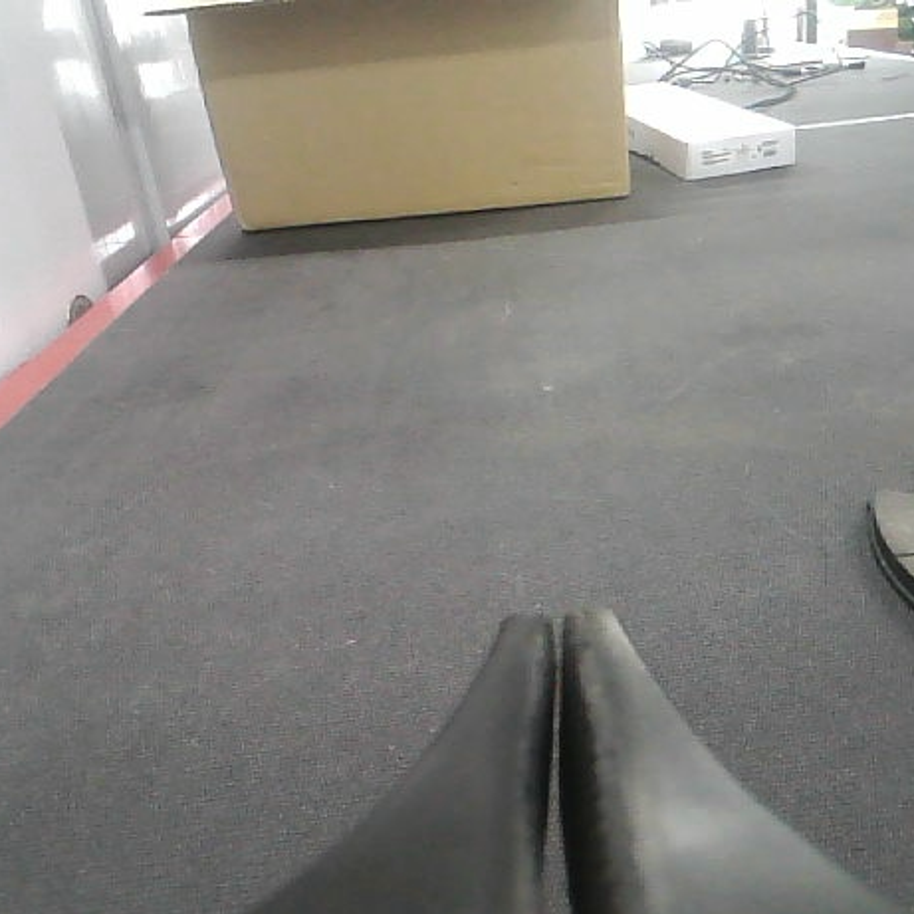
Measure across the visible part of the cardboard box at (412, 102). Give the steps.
True span ≈ 45.0 cm
Edge pixels: (211, 115), (621, 90)
Span in pixels = √((621 − 211)² + (115 − 90)²) = 411 px
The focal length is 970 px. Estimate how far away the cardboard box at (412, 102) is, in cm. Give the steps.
Depth = focal length × true span ÷ span in pixels = 970 × 45.0 ÷ 411 = 106.2 cm
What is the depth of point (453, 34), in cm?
104.5
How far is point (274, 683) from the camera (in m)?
0.39
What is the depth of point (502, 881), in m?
0.07
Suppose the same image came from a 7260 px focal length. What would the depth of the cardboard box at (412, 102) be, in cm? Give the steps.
Depth = focal length × true span ÷ span in pixels = 7260 × 45.0 ÷ 411 = 794.9 cm
